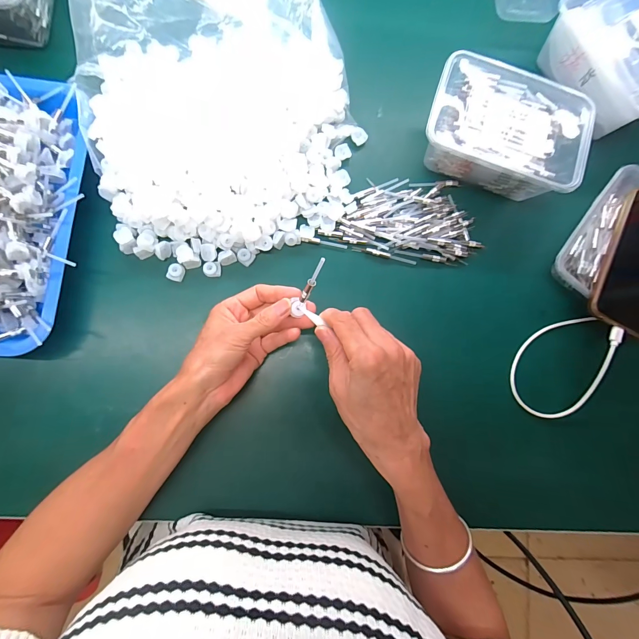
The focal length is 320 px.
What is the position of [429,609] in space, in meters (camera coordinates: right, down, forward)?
(0.098, 0.259, 0.290)

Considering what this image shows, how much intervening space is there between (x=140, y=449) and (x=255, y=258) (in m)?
0.213

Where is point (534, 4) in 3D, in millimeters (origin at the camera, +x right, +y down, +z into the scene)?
(291, -426, 439)

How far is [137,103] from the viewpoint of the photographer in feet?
1.157

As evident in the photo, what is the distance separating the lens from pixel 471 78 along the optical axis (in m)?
0.355

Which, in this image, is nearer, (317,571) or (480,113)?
(317,571)

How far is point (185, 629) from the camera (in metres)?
0.190

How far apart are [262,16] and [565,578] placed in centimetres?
165.6

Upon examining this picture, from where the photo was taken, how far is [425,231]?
36.7cm

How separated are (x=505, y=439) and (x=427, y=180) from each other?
309 mm

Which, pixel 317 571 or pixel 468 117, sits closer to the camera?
pixel 317 571

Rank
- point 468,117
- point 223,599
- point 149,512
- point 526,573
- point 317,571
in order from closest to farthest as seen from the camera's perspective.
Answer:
point 223,599, point 317,571, point 149,512, point 468,117, point 526,573

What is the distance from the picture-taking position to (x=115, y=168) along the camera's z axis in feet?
1.102

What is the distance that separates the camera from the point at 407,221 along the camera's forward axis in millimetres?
368

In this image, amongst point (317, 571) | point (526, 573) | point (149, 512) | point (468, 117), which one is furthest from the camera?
point (526, 573)

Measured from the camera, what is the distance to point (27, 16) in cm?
34.6

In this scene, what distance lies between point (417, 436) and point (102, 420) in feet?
1.000

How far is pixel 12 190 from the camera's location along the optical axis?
30.1cm

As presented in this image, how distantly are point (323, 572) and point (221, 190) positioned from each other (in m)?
0.349

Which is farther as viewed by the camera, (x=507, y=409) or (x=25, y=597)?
(x=507, y=409)

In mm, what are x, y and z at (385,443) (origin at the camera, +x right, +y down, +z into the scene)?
(52, 97, 254)

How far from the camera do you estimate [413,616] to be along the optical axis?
23.1 centimetres

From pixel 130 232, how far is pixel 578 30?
55.2 centimetres
